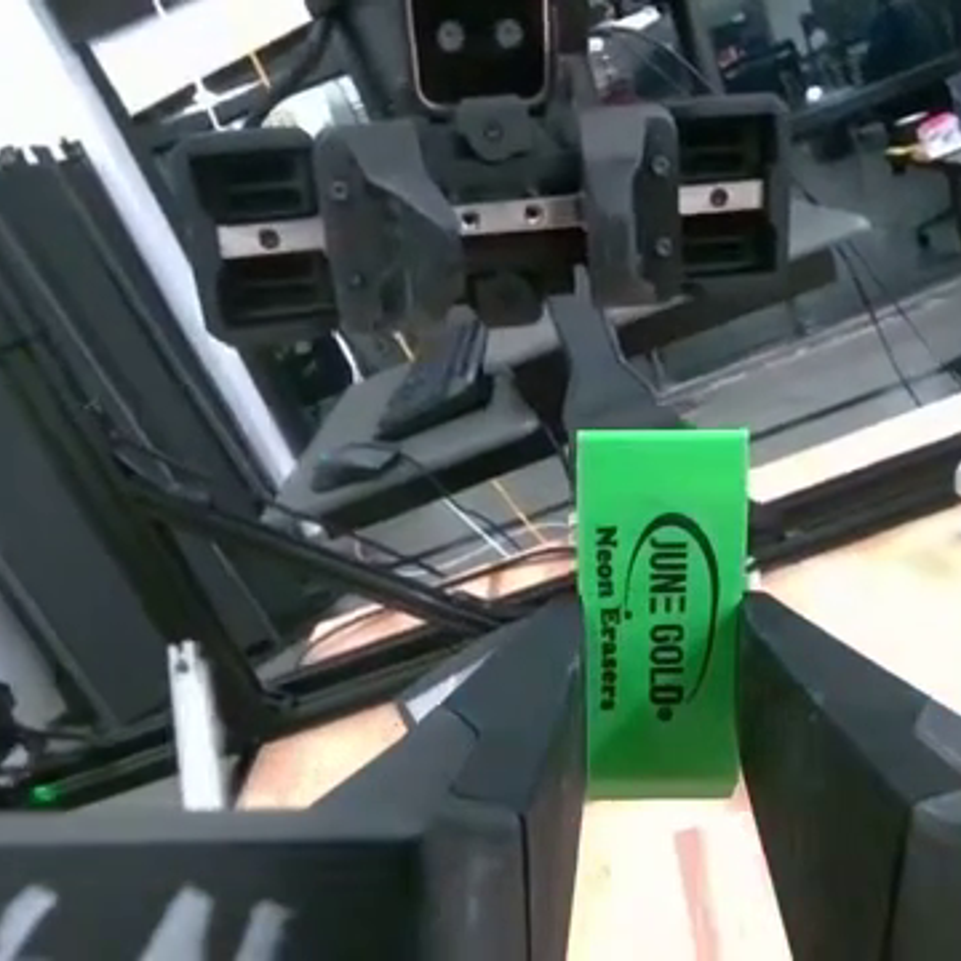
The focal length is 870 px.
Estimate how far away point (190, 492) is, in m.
0.630
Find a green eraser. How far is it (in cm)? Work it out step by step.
Location: (660, 647)
Endpoints: (662, 431), (662, 796)
Span in the image = 796 - 431 = 365 px
Physical span ≈ 4.4 cm
Depth = focal length × physical span / span in the image = 870 × 4.4 / 365 = 10.5 cm
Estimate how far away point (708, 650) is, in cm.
10.3
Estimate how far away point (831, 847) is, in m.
0.071
